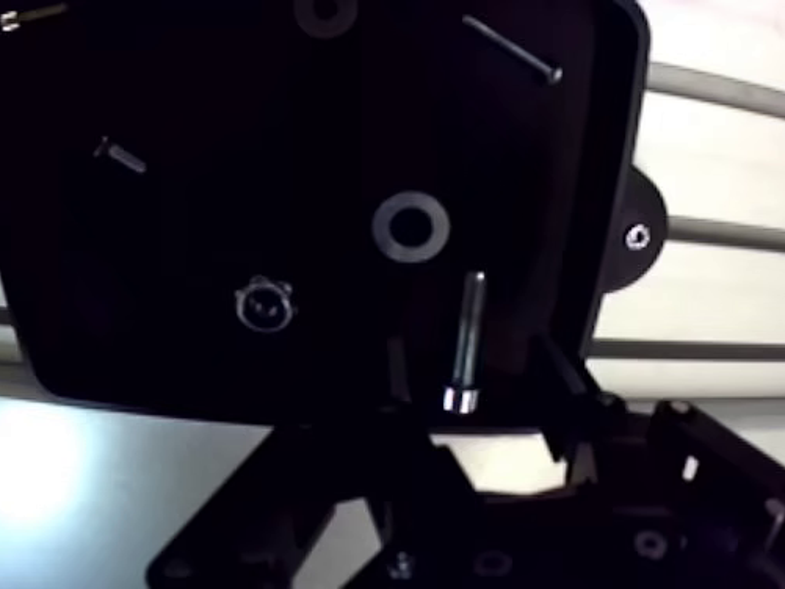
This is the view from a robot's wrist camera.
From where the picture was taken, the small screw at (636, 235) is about 17.7 centimetres away.
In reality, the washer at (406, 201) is 2.4 centimetres wide.
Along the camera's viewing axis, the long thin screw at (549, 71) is 15.3 centimetres out.
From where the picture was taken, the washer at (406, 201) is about 17.6 centimetres away.
